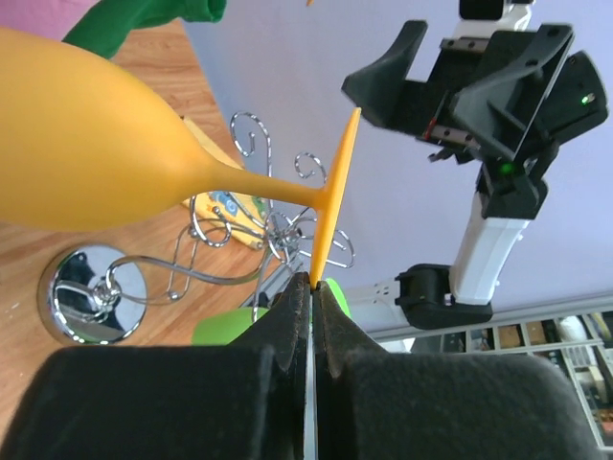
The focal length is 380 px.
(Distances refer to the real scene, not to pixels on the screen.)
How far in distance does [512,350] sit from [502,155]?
560.0 cm

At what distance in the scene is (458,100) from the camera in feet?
0.754

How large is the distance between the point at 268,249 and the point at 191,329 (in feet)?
1.160

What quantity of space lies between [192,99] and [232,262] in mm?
369

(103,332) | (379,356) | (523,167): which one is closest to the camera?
(379,356)

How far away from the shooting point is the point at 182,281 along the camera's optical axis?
0.665 m

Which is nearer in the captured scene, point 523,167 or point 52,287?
point 523,167

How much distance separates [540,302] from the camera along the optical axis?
2.781 feet

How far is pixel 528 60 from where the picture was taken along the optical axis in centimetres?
26.1

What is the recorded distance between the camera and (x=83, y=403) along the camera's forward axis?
0.103ft

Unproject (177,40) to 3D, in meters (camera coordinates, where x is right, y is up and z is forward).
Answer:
(-0.300, 0.429, 0.826)

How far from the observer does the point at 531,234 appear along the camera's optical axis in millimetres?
801

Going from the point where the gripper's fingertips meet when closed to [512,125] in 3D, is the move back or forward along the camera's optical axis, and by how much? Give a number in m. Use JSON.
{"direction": "forward", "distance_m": 0.120}

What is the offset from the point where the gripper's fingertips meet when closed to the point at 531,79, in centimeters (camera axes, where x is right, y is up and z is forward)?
(15.9, 13.0, 11.8)

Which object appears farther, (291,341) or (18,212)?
(18,212)

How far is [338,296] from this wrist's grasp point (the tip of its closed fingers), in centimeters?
27.6

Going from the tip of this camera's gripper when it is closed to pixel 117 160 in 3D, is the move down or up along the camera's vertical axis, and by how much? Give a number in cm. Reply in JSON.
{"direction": "up", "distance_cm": 4.4}

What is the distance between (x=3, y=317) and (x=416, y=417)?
0.540 metres

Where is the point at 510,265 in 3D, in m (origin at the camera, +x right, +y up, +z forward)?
(0.447, -0.073, 0.840)

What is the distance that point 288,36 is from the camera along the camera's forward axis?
0.834 metres

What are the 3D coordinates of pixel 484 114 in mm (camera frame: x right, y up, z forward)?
(116, 80, 251)

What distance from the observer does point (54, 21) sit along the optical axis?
0.792ft

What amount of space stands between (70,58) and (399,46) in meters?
0.277

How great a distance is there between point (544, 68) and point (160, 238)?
1.928 ft

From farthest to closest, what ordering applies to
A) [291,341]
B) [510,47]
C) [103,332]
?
1. [103,332]
2. [510,47]
3. [291,341]

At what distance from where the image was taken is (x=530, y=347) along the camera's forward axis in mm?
4849

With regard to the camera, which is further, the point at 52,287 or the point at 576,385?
the point at 576,385
